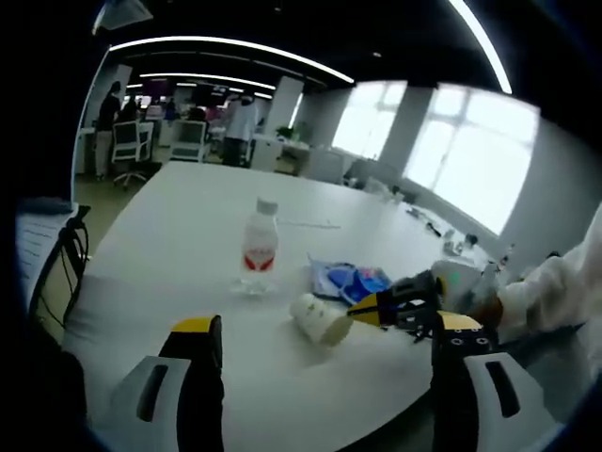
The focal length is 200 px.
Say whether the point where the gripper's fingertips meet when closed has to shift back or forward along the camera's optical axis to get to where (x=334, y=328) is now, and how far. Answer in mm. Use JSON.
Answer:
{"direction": "forward", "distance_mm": 134}

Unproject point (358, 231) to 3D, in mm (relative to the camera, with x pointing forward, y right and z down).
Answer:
(760, 148, -4)

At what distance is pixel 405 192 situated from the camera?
2711mm

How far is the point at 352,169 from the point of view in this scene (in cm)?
302.9

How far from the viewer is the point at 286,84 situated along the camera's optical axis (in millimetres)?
4480

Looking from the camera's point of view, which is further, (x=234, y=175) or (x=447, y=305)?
(x=234, y=175)

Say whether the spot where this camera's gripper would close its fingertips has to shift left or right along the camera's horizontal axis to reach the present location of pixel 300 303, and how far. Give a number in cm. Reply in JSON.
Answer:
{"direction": "left", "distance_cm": 2.9}

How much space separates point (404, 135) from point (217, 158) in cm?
305.0

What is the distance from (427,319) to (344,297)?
0.192m

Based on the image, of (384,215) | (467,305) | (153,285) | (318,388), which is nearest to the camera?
(467,305)

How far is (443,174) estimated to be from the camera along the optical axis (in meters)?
2.314

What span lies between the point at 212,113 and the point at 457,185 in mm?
3820

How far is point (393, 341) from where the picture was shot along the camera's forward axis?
330mm

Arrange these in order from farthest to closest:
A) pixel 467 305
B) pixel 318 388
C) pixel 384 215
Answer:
pixel 384 215 > pixel 318 388 > pixel 467 305

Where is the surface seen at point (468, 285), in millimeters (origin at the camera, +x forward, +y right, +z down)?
(167, 162, 58)

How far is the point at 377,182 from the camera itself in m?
2.192

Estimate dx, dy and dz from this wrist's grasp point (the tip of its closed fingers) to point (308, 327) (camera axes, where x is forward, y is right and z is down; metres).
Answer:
(0.144, -0.016, 0.088)

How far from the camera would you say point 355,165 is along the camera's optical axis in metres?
3.021

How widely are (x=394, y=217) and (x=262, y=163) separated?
100.61 inches

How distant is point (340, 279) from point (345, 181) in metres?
2.298

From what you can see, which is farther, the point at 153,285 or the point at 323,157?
the point at 323,157

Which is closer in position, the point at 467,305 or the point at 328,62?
the point at 467,305

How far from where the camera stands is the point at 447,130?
7.173 feet

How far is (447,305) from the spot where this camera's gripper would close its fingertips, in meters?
0.161

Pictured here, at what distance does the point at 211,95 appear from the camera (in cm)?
229.3

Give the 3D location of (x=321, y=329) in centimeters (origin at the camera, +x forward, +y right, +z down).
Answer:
(25.6, 0.1, 13.5)

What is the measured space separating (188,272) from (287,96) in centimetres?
597.2
